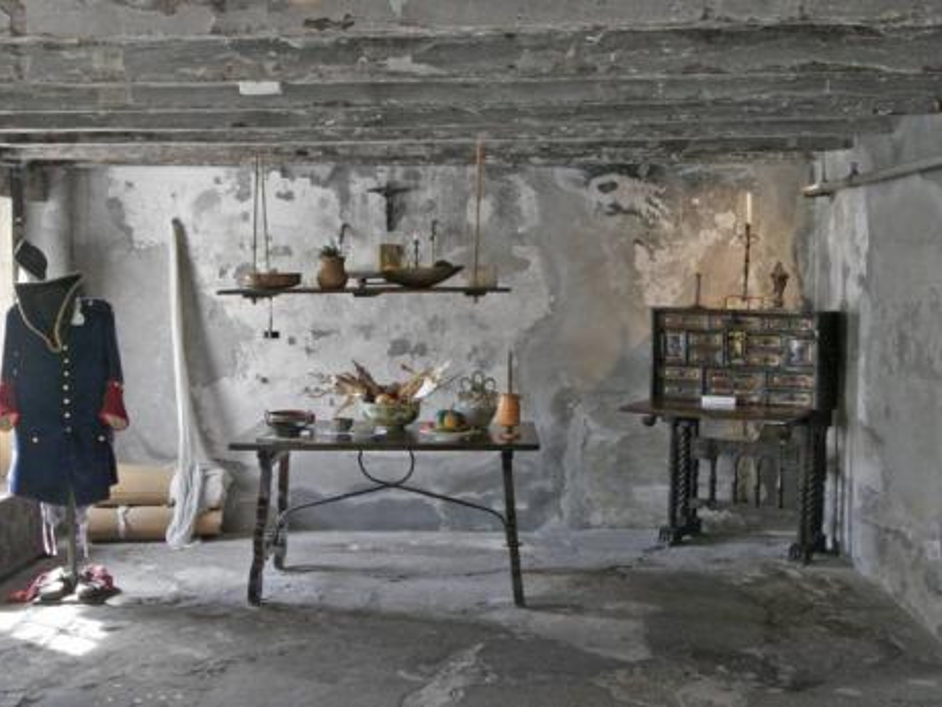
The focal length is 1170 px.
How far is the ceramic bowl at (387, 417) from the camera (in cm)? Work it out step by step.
Edges: (361, 412), (420, 412)
Actual size ≈ 30.0 cm
Size in the image = 420 − 361 = 59 px
Depth = focal length × actual size ÷ size in the image = 1170 × 30.0 ÷ 59 = 594.9 cm
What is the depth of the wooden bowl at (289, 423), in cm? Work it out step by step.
Edges: (264, 421), (314, 421)
Actual size ≈ 25.6 cm
Size in the image = 314 − 264 = 50 px
Depth = focal length × actual size ÷ size in the image = 1170 × 25.6 ÷ 50 = 599.0 cm
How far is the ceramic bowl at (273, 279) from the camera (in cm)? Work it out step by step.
Edges: (245, 279), (301, 280)
Actual size ≈ 29.0 cm
Size in the image = √((301 − 245)² + (280 − 279)²) = 56 px
Depth = focal length × actual size ÷ size in the image = 1170 × 29.0 ÷ 56 = 605.9 cm
